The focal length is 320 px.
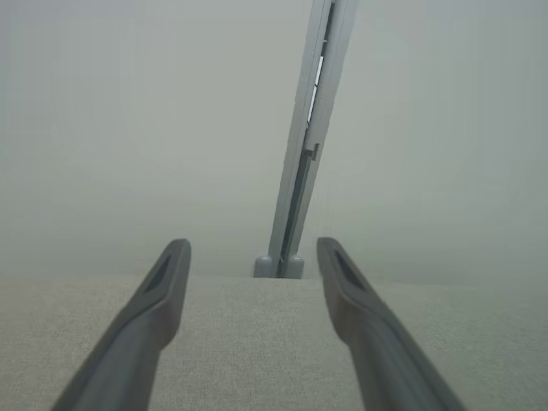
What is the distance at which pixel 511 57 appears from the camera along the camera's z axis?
62.5 cm

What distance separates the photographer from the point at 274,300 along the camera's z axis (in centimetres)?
39.2

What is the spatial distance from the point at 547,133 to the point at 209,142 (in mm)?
712

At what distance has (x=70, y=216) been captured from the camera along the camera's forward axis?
615 mm

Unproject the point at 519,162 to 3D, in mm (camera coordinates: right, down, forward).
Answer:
(541, -94, 714)

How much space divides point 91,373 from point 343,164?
2.132 ft

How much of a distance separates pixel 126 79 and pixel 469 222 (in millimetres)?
789

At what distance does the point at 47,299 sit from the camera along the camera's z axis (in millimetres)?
329

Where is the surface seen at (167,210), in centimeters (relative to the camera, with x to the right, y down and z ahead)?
(-21.7, 1.0, 64.2)

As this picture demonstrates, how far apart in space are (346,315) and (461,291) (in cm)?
50.6

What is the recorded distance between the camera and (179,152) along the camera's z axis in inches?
23.64

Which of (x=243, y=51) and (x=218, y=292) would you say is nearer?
(x=218, y=292)

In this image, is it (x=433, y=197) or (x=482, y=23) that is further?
(x=433, y=197)

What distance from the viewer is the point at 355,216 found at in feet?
2.373

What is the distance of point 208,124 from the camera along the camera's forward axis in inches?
23.18

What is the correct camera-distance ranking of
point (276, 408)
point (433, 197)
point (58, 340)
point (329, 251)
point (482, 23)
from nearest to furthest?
point (329, 251) → point (276, 408) → point (58, 340) → point (482, 23) → point (433, 197)

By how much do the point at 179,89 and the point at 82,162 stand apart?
0.229 m

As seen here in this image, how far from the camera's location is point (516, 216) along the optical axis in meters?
0.768

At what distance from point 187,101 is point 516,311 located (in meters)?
0.619

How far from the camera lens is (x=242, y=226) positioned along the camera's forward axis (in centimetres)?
68.2

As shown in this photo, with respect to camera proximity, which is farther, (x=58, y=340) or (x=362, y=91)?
(x=362, y=91)

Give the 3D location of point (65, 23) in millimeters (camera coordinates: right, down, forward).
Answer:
(-329, -290, 494)

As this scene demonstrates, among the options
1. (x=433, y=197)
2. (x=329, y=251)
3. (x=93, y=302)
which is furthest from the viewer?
(x=433, y=197)
